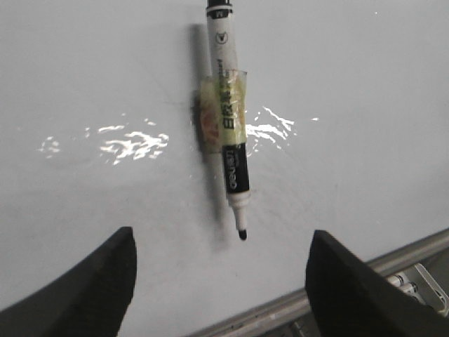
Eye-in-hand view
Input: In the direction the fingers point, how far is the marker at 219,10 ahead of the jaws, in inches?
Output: 3.9 in
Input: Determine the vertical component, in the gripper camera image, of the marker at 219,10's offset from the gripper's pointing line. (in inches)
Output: up: 3.1 in
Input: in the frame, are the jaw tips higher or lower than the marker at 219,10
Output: lower
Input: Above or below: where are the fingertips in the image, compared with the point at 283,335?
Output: above
